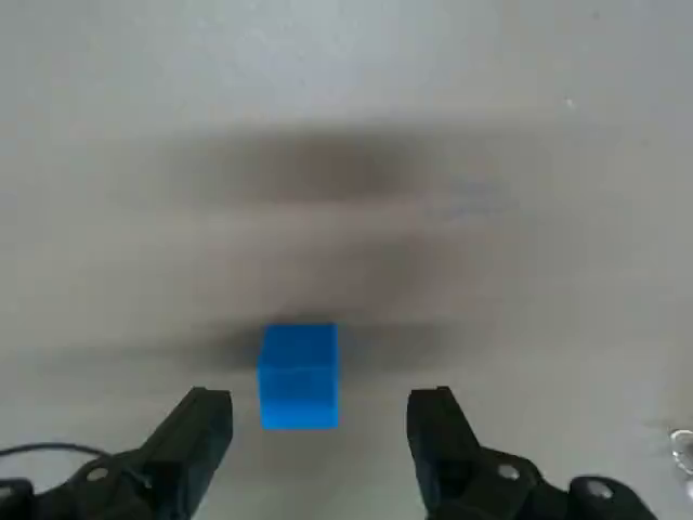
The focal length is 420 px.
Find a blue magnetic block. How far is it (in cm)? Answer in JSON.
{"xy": [300, 374], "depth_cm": 17.8}
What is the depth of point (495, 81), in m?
0.169
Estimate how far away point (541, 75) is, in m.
0.169
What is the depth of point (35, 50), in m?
0.157
